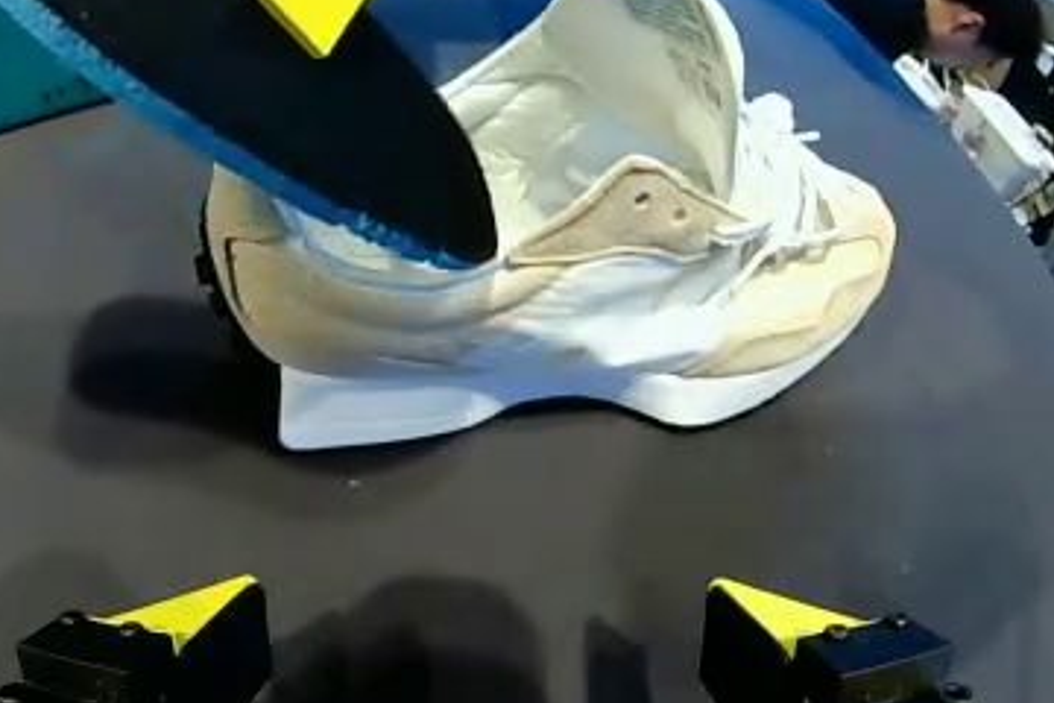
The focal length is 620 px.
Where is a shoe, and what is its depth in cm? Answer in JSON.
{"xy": [581, 268], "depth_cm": 17.0}
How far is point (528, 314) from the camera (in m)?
0.18
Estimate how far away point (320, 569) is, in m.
0.20
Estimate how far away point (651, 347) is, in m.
0.20
